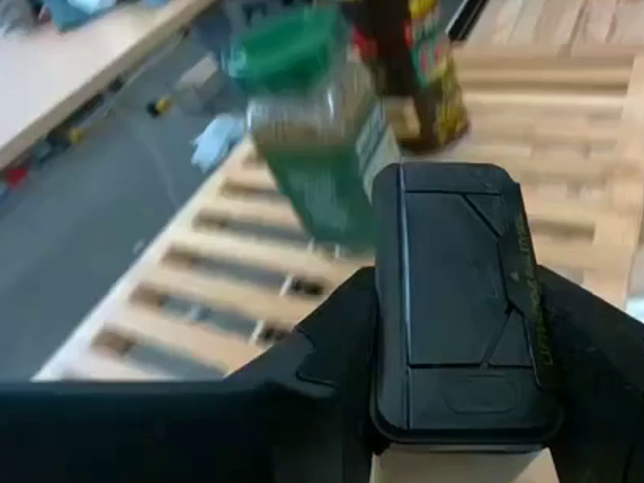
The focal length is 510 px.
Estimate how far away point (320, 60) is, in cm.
18.0
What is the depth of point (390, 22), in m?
0.231
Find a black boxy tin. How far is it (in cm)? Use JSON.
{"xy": [463, 397], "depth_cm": 7.9}
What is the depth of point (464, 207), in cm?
10.3
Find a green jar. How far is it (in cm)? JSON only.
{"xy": [323, 138], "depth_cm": 19.1}
